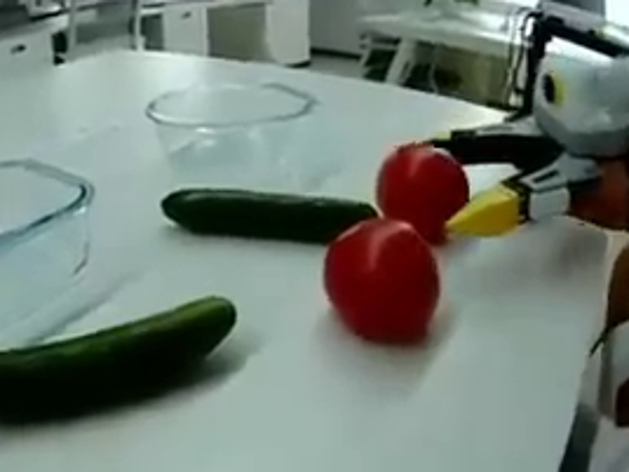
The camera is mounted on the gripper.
Swinging the camera left or right: which one points it more at the cucumber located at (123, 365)?
=> left
Which side of the cucumber, left or right from the camera's view, can a gripper come in from sideways with no risk of bumping the tomato located at (379, 261)?
=> left
Scanning upward from the bottom edge of the image, which of the tomato located at (379, 261) or the cucumber do you hit last?
=> the tomato
